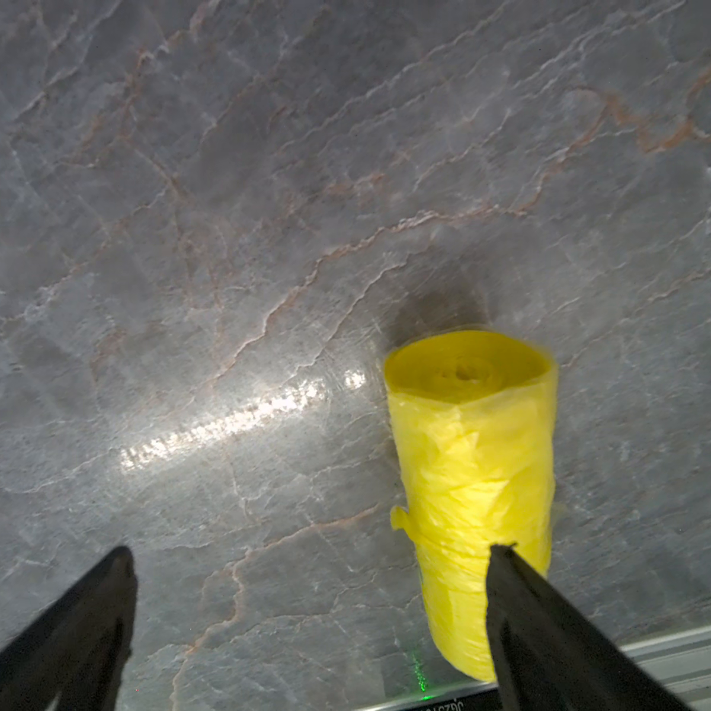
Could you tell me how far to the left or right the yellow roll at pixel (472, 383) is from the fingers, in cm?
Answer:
right: 4.7
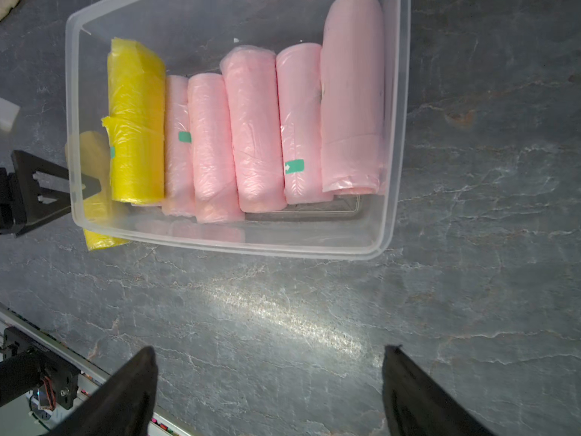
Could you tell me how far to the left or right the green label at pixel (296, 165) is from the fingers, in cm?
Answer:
right: 2.4
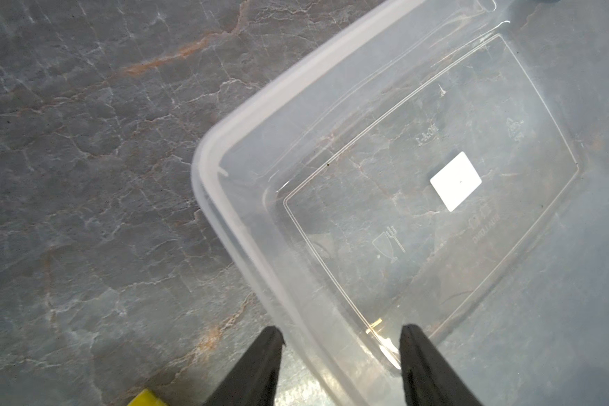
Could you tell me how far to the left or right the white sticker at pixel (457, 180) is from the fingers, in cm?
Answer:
right: 10.1
